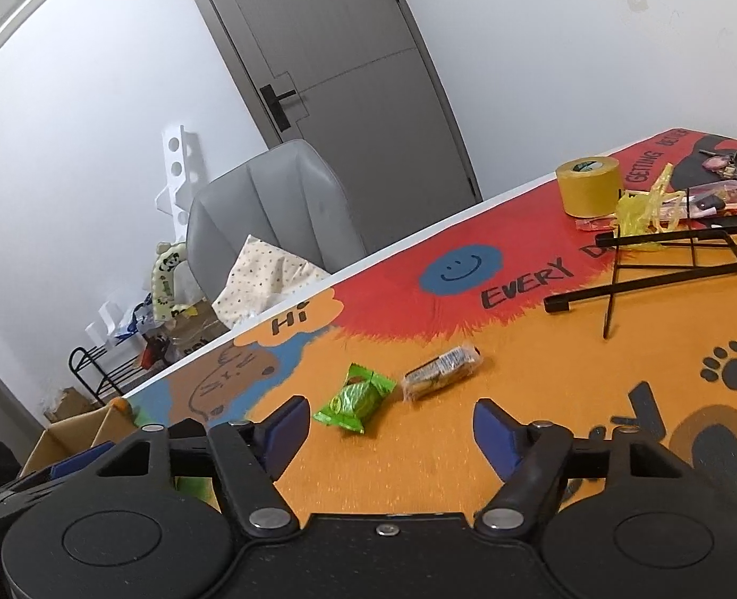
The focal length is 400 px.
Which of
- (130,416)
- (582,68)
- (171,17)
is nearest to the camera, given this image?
(130,416)

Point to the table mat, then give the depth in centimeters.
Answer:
[430, 469], 24.3 centimeters

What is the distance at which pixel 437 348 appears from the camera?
336 mm

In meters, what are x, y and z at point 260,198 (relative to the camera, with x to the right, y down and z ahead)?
(-0.294, -0.273, 1.028)

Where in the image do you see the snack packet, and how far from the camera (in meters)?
(355,397), 0.291 meters

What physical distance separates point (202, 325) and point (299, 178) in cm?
101.6

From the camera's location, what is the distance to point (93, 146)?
153.1 cm

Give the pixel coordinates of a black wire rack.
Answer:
[695,256]

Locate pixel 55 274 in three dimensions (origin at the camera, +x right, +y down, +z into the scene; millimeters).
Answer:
(-1791, -155, 1752)

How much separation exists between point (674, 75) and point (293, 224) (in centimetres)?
96.2

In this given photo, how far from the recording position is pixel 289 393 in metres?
0.373

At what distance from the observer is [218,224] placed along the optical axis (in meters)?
1.018

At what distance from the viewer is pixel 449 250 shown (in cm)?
46.9

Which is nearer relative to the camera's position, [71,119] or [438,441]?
[438,441]

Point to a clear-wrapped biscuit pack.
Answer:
(443, 373)

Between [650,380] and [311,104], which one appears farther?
[311,104]

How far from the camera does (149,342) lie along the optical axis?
1878 mm

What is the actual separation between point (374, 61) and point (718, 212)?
1.720 metres

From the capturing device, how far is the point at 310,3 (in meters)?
1.447

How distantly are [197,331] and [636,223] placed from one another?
1.748 metres

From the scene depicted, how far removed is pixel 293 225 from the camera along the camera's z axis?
1032 mm
